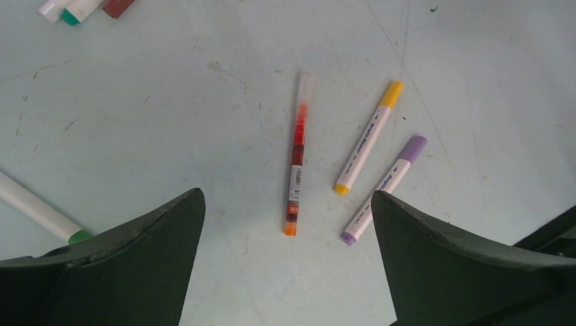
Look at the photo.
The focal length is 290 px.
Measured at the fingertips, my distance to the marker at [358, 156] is 12.7 cm.
